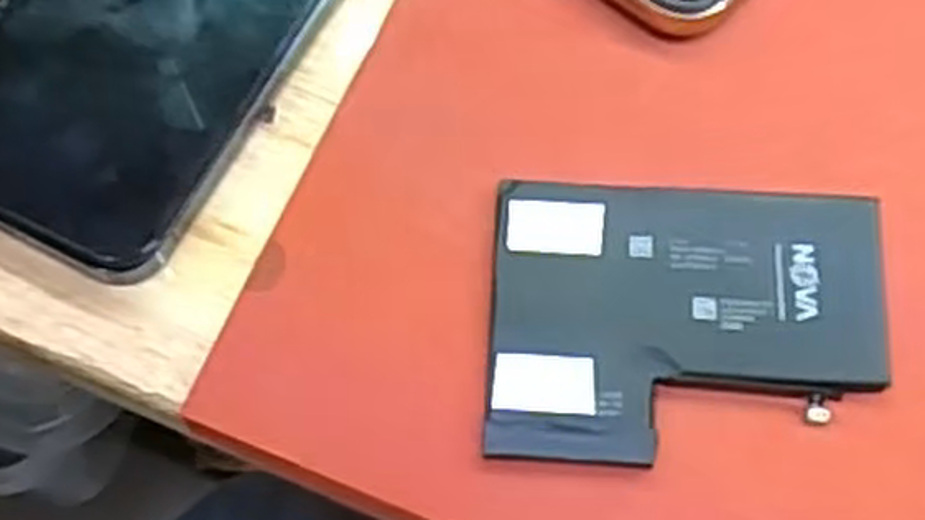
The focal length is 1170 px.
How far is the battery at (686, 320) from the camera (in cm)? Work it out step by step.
Opposite edges: (489, 322), (887, 322)
Actual size: about 9.0 cm
Apparent size = 887 - 489 = 398 px
Depth = focal length * actual size / apparent size = 1170 * 9.0 / 398 = 26.5 cm
